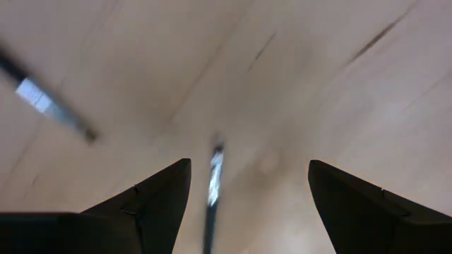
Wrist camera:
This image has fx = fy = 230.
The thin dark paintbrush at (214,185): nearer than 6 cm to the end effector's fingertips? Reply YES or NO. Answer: YES
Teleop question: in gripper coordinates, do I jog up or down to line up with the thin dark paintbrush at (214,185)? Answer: down
